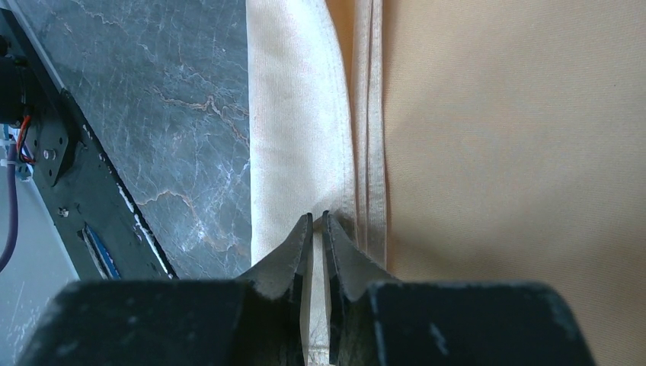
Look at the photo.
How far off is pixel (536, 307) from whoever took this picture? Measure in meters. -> 0.03 m
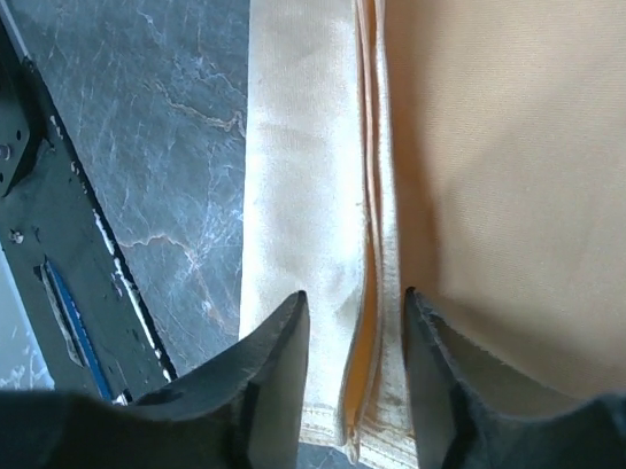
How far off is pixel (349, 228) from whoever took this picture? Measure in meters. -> 0.16 m
